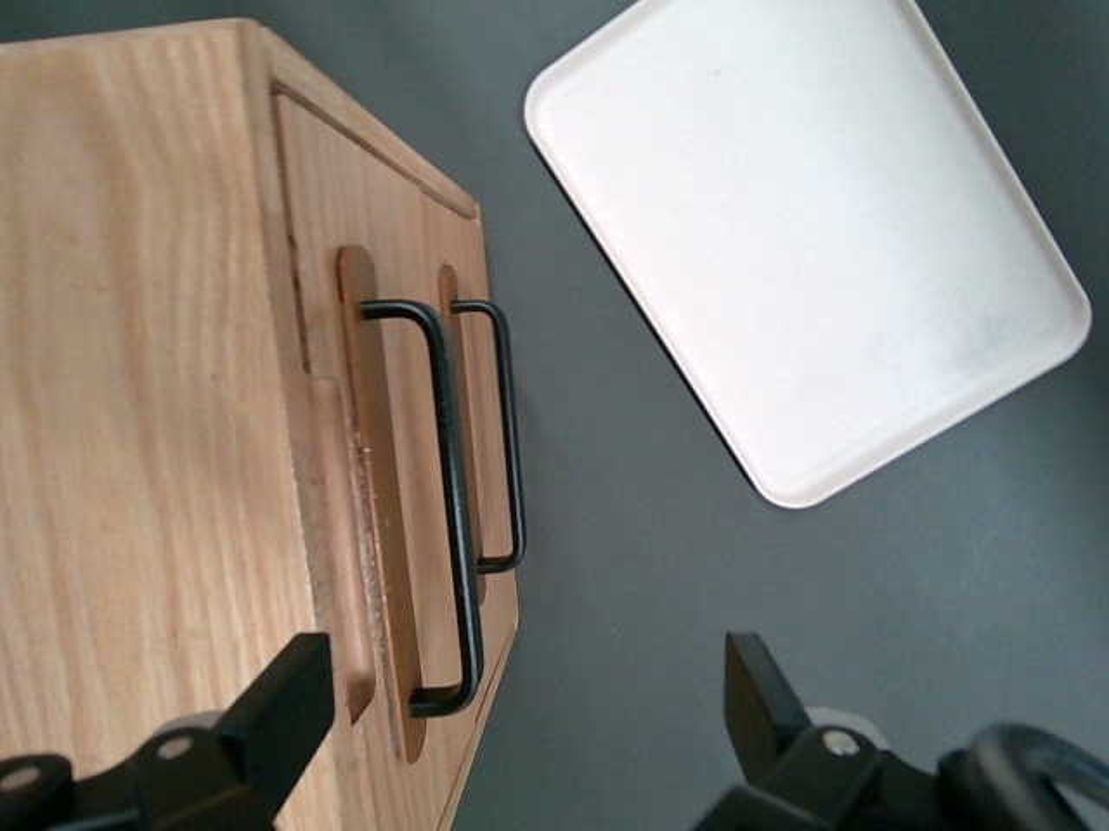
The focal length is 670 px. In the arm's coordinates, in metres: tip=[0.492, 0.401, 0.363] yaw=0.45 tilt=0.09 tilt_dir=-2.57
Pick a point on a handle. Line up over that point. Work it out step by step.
Handle: at (428, 702)
Going straight down, the gripper lands at: (596, 416)
Error right in the image ~ -0.056 m
Error up in the image ~ -0.077 m
Image right, in the arm's axes = (cos(yaw), sin(yaw)) = (cos(0.45), sin(0.45)) = (0.900, 0.435)
Image up, in the arm's axes = (-sin(yaw), cos(yaw)) = (-0.435, 0.900)
Move = error right * image right + error up * image up = -0.056 * (0.900, 0.435) + (-0.077) * (-0.435, 0.900) = (-0.017, -0.094) m
Target = tip + move = (0.492, 0.401) + (-0.017, -0.094) = (0.475, 0.307) m
Distance to move = sqrt((-0.017)**2 + (-0.094)**2) = 0.096 m
Lined up before the move (within 0.02 m)? 0.096 >= 0.02, so no
